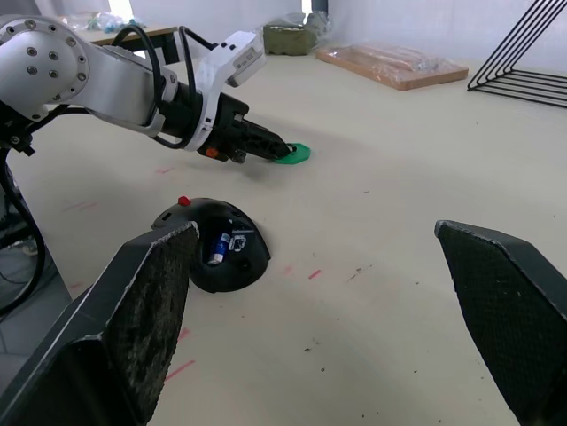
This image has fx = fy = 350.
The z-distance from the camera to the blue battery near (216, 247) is ten inches.
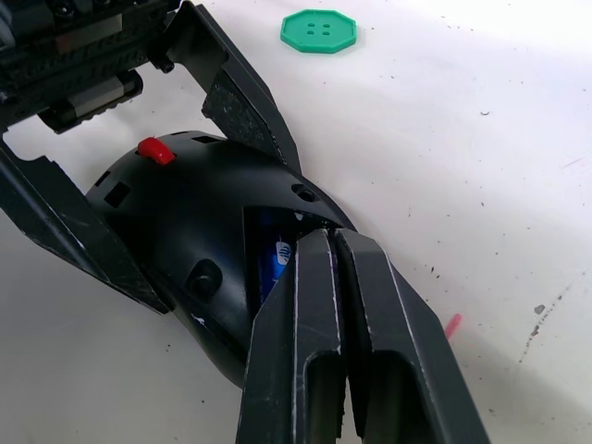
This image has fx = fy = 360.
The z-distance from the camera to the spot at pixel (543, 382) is four inches.
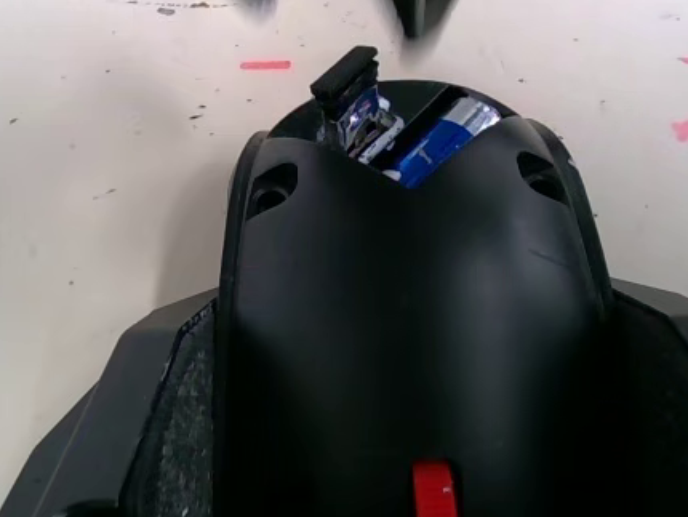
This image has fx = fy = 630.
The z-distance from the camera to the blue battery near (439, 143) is four inches.
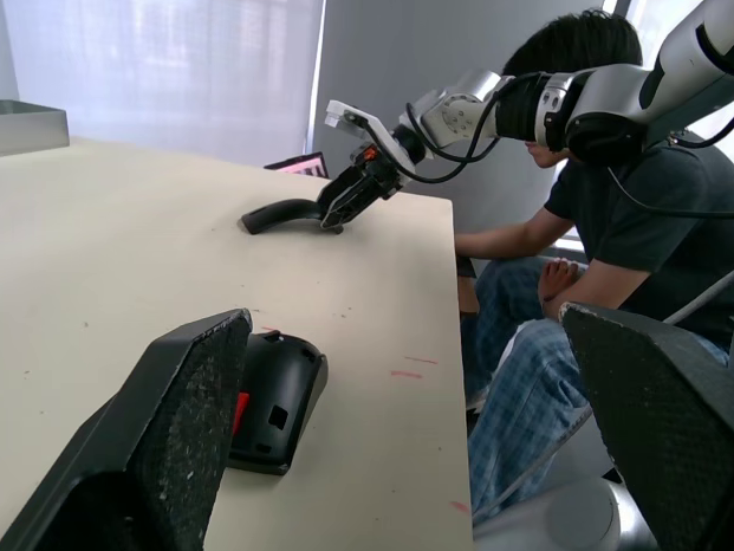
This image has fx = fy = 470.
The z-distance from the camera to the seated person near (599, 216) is thirty-five inches.
